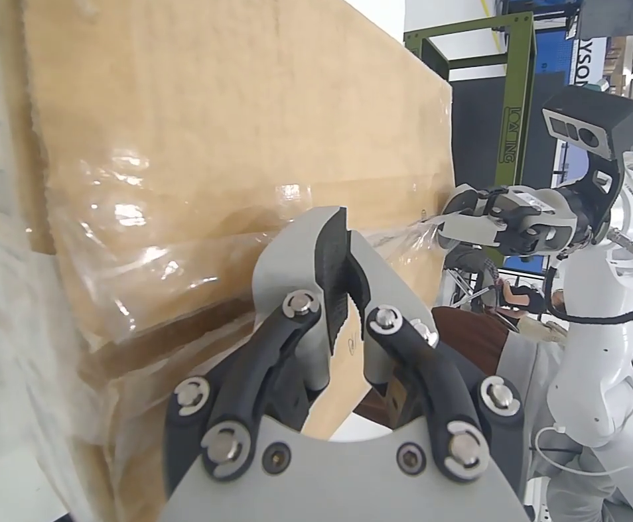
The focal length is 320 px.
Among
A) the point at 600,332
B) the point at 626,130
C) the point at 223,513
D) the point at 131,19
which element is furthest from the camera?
the point at 600,332

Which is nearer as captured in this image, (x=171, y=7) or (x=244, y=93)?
(x=171, y=7)

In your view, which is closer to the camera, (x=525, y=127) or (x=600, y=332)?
(x=600, y=332)

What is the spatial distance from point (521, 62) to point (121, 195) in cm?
105.5

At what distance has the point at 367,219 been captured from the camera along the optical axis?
7.62 inches

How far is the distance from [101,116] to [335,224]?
7.5 centimetres

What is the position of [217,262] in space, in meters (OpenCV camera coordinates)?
(-0.033, 0.001, 0.110)

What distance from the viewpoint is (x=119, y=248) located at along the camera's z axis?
8.5 cm

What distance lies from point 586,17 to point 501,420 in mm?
4846

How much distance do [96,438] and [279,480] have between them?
0.06 metres

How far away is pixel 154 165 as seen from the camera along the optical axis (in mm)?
88

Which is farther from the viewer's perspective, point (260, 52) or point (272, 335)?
point (260, 52)

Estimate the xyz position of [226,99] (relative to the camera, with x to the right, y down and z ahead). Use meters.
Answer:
(-0.030, -0.053, 0.102)

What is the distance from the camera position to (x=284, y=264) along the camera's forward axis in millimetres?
101

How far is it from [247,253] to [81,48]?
7.3cm

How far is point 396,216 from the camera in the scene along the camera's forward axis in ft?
0.74

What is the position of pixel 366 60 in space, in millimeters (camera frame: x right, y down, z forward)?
(27, -109, 161)

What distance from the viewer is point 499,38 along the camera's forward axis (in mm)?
3167

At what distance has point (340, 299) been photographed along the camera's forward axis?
0.12m

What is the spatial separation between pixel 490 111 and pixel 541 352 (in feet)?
2.99

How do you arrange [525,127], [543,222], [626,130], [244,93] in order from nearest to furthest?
[244,93] < [626,130] < [543,222] < [525,127]

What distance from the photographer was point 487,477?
0.05m

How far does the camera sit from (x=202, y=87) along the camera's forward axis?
0.310ft
